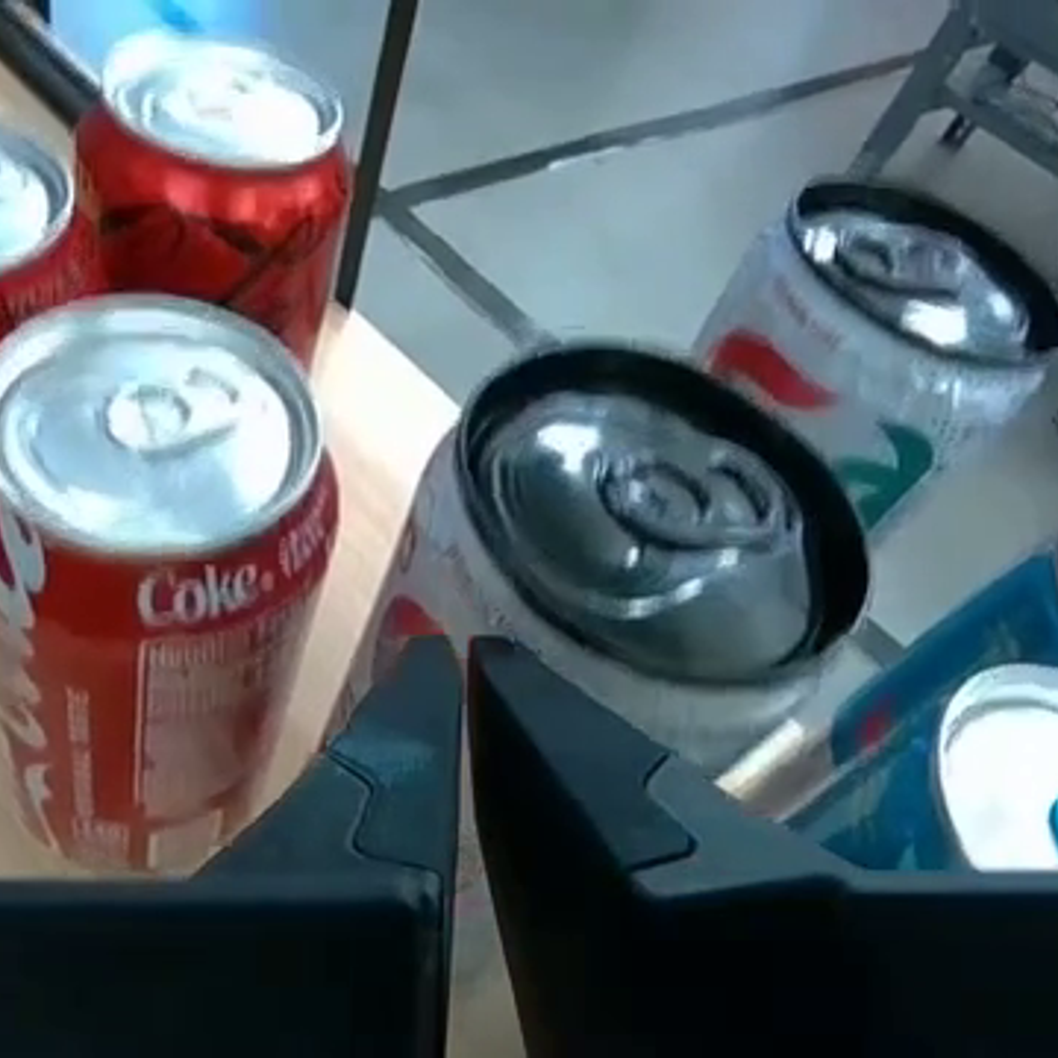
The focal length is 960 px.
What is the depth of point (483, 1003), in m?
0.226
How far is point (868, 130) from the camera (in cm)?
278.2
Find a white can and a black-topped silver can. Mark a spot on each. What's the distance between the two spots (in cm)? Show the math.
White can: at (883, 333), depth: about 15.9 cm
Black-topped silver can: at (636, 533), depth: about 11.9 cm
Offset across the image: about 6.1 cm
Depth offset = 15.9 - 11.9 = 4.0 cm
Straight-line distance = sqrt(offset across the image^2 + depth offset^2) = sqrt(6.1^2 + 4.0^2) = 7.3 cm
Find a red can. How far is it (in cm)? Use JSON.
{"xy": [139, 480], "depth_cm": 14.3}
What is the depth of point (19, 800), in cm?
21.0
